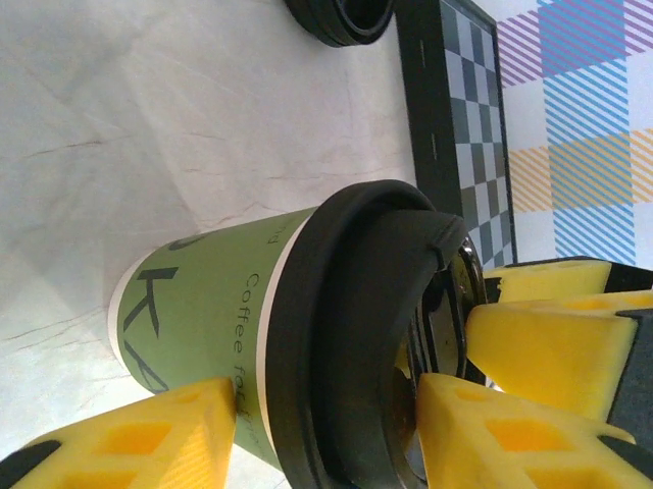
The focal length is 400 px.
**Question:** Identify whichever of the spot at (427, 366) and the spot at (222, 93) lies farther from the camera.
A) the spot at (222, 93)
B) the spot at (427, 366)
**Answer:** A

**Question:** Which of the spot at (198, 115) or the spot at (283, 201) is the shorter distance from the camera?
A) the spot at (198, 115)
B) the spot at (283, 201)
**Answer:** A

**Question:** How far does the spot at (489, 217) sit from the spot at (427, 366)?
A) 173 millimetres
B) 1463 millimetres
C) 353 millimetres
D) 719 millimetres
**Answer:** C

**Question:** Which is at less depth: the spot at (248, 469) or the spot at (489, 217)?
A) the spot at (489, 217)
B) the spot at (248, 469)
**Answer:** B

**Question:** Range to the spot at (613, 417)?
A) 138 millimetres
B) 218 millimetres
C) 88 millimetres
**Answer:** C

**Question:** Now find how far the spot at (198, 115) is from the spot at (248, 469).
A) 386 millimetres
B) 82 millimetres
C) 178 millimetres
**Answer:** C

